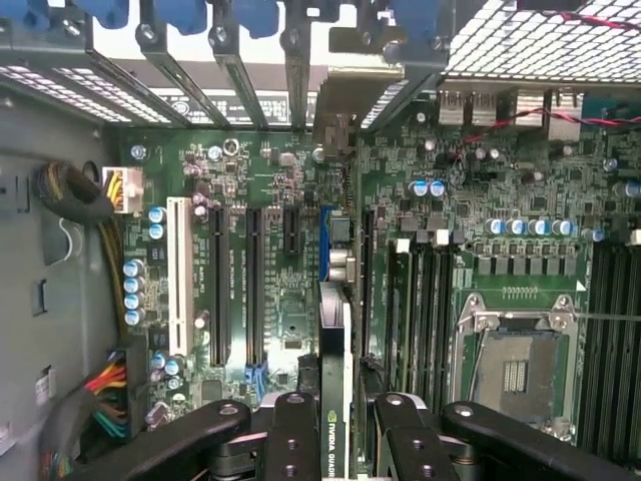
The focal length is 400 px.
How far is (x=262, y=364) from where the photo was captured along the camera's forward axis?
226mm

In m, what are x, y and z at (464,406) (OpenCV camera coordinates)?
(0.038, 0.042, 0.102)

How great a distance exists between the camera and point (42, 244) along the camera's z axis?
0.165m

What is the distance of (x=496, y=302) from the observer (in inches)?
9.19

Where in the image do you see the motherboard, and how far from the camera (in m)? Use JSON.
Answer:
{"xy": [289, 180], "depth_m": 0.222}

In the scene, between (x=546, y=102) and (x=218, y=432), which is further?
(x=546, y=102)

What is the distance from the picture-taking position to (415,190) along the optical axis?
218 mm

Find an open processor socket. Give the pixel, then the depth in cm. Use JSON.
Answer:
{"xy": [510, 371], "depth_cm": 23.7}

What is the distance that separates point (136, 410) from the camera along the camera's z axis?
0.211 m

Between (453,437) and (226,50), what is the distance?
119mm

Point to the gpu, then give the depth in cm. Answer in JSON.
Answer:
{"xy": [337, 350], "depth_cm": 12.8}

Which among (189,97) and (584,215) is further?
(584,215)

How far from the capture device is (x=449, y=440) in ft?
0.308

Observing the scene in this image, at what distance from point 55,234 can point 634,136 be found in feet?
1.027

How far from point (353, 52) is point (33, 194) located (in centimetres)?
13.9

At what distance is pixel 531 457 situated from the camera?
0.082m

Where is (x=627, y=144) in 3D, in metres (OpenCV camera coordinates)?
(0.181, -0.059, 0.229)

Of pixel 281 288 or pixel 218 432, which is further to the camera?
pixel 281 288

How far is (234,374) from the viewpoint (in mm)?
230

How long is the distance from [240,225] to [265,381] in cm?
9.2
